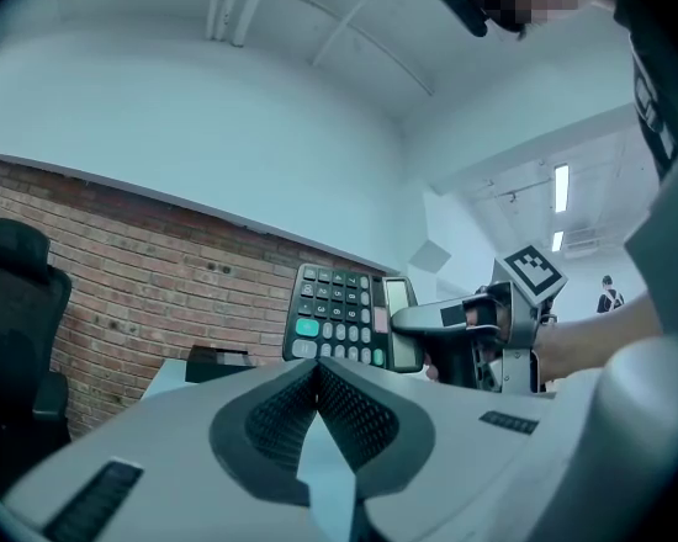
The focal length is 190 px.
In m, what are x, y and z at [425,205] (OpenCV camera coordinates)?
(0.628, -0.466, 1.239)

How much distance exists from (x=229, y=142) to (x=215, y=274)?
0.64 m

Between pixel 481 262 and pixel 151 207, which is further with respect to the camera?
pixel 481 262

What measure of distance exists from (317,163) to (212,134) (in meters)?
0.58

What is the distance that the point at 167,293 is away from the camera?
584 mm

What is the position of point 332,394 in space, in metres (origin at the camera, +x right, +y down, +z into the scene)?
(-0.002, 0.066, 0.089)

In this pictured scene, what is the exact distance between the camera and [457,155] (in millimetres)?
1169

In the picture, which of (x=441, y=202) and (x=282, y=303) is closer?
(x=282, y=303)

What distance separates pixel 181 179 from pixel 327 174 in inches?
29.87

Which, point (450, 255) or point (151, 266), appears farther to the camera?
point (450, 255)

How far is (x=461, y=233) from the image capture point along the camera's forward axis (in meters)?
2.41

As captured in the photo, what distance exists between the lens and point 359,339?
0.19 m

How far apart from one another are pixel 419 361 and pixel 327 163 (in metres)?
1.13

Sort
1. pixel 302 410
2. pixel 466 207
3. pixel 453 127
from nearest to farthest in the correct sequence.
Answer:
1. pixel 302 410
2. pixel 453 127
3. pixel 466 207

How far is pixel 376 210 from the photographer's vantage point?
48.58 inches

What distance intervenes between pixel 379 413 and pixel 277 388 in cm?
4.4

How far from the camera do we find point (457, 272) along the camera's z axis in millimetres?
2114

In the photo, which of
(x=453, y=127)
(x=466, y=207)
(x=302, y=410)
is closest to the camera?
(x=302, y=410)

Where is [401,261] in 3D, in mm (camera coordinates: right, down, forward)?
(445, -65, 1304)

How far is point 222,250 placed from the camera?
751 millimetres

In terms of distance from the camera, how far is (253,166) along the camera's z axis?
741 mm

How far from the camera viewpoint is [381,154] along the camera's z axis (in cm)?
139.9

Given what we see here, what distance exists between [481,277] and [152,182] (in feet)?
12.86
